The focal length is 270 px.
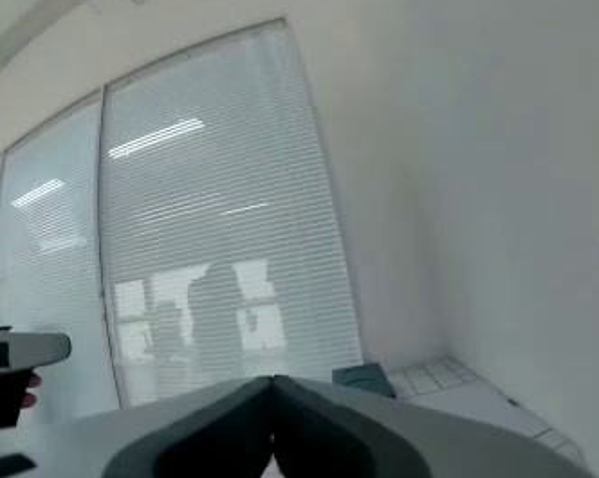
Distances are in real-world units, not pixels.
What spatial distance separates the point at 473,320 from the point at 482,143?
44.6 cm

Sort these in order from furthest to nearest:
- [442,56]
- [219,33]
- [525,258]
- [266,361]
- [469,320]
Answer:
1. [219,33]
2. [266,361]
3. [469,320]
4. [442,56]
5. [525,258]

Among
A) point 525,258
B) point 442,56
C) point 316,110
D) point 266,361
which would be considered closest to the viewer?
point 525,258

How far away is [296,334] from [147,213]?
781mm

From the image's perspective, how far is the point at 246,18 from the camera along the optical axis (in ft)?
3.693

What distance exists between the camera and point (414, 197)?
0.923 metres

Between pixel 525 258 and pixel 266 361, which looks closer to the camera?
pixel 525 258

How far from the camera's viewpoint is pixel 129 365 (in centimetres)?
95.5

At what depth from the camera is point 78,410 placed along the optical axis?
92.0 cm

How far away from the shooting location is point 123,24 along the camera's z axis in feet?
4.093

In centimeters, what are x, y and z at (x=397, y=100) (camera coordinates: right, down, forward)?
(35.1, -48.8, 88.5)

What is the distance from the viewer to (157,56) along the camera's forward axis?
114.4cm

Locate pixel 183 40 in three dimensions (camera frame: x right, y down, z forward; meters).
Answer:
(-0.575, -1.026, 1.143)

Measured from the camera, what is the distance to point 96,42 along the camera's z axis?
1.255 meters

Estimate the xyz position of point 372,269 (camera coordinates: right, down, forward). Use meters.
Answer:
(0.247, 0.102, 0.904)

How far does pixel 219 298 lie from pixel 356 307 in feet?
1.621

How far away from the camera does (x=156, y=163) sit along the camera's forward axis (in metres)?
1.066

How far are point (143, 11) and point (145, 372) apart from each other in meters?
2.026

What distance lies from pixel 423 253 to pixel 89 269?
1364 mm

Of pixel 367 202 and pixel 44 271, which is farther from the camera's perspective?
pixel 44 271

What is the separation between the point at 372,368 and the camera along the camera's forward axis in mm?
730

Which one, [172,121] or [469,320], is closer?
[469,320]

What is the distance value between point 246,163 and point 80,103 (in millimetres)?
1139
